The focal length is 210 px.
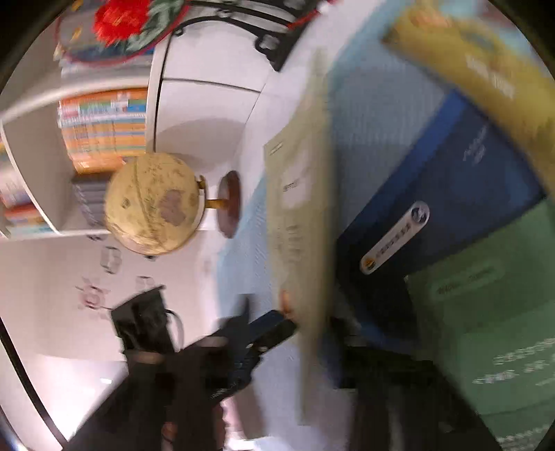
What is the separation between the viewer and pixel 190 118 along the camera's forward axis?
327 mm

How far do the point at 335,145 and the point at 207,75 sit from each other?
27.4cm

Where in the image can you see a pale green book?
(503,312)

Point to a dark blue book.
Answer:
(468, 180)

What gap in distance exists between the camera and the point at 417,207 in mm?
101

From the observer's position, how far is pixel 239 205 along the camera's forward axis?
39.9 centimetres

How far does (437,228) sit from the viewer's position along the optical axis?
0.299 feet

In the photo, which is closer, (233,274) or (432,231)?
(432,231)

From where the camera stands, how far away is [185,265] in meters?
1.54

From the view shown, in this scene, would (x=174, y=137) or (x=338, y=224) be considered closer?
(x=338, y=224)

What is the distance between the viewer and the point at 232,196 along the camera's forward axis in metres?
0.40

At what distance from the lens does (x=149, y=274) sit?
1.41 meters

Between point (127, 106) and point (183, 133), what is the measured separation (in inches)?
5.57

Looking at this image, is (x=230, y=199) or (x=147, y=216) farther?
(x=230, y=199)

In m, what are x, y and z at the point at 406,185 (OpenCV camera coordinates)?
(0.075, -0.034, 0.107)

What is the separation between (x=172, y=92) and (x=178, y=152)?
14.1cm

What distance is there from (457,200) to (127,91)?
48.0 centimetres

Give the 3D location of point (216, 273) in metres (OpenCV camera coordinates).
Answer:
(-0.176, 0.086, 0.589)

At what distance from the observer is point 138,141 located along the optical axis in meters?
0.35
